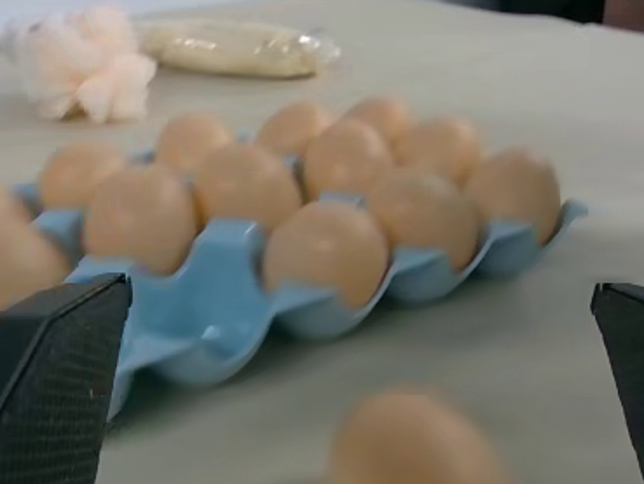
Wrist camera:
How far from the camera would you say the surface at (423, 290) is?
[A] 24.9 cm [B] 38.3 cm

[A]

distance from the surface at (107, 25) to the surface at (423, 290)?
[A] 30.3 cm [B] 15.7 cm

[A]

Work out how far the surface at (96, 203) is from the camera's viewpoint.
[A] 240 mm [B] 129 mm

[A]

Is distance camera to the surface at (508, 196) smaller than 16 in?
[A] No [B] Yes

[B]

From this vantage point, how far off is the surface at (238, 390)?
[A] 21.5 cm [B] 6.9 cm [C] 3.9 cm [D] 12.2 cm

[A]

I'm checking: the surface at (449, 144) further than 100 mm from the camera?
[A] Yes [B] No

[A]

